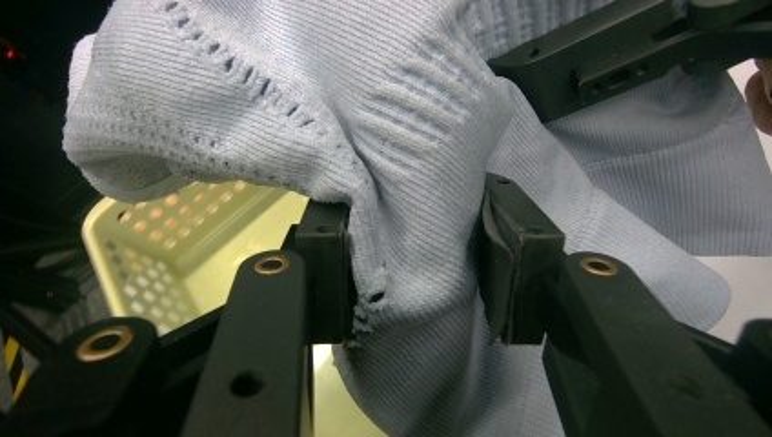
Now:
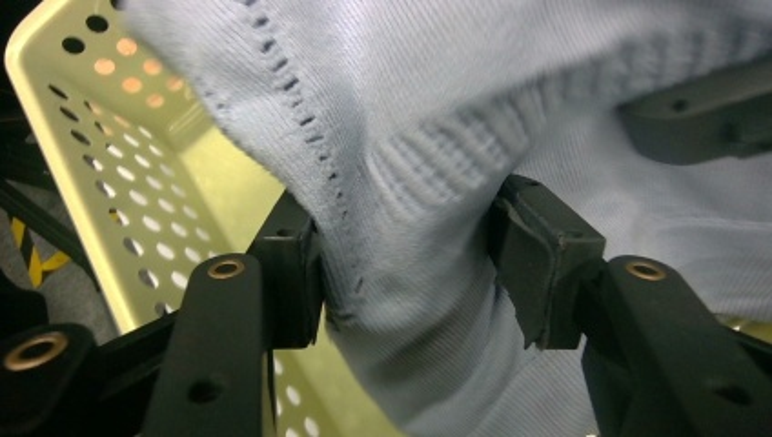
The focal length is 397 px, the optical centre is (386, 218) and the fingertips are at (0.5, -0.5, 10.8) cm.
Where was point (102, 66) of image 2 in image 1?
[139, 226]
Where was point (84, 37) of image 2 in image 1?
[131, 211]
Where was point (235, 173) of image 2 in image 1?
[223, 291]
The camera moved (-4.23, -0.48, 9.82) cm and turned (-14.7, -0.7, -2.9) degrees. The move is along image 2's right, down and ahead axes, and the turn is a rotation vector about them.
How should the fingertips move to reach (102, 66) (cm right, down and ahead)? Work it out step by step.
Match in image 1: (139, 226)
Lens distortion: small
Without the rotation = (139, 226) rotated by (14.7, 0.7, 2.9) degrees = (140, 110)
Shift in y = 110 − 66 = 44 px
Pixels from centre = 110 − 218 = -108 px
Depth = (focal length × move down − pixels from centre × move ahead) ÷ shift = (397 × (-0.48) − (-108) × 9.82) ÷ 44 = (-190.56 − (-1060.56)) ÷ 44 = 870 ÷ 44 = 19.8 cm
Right of the camera ≈ -14.3 cm
Down from the camera ≈ -7.7 cm
From the fingertips = (right, down, depth) − fingertips = (-14.3, -7.7, 19.8) − (0.5, -0.5, 10.8) = (-14.8, -7.2, 9.0) cm
Between the fingers? no
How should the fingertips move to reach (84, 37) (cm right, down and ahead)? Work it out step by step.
Match in image 1: (131, 211)
Lens distortion: small
Without the rotation = (131, 211) rotated by (14.7, 0.7, 2.9) degrees = (130, 93)
Shift in y = 93 − 37 = 56 px
Pixels from centre = 93 − 218 = -125 px
Depth = (focal length × move down − pixels from centre × move ahead) ÷ shift = (397 × (-0.48) − (-125) × 9.82) ÷ 56 = (-190.56 − (-1227.5)) ÷ 56 = 1036.94 ÷ 56 = 18.5 cm
Right of the camera ≈ -14.2 cm
Down from the camera ≈ -8.6 cm
From the fingertips = (right, down, depth) − fingertips = (-14.2, -8.6, 18.5) − (0.5, -0.5, 10.8) = (-14.7, -8.1, 7.7) cm
Between the fingers? no
